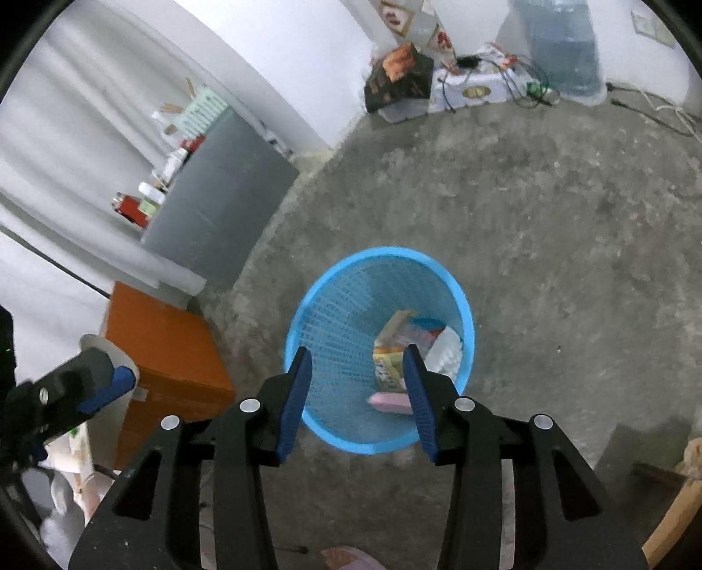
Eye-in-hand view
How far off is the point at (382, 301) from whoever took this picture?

46.0 cm

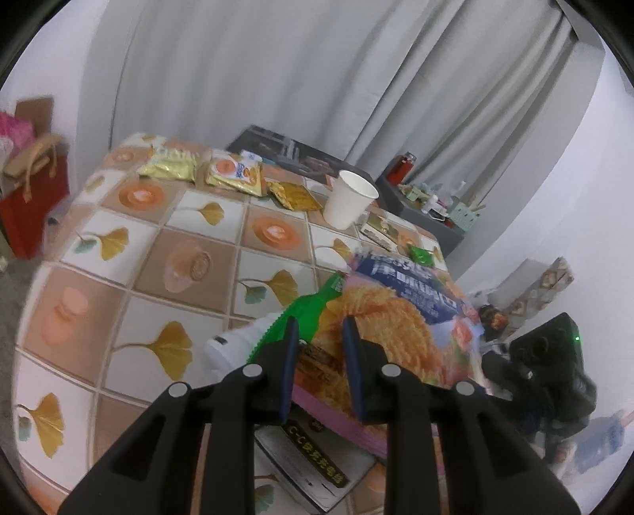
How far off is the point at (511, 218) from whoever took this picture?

105.3 cm

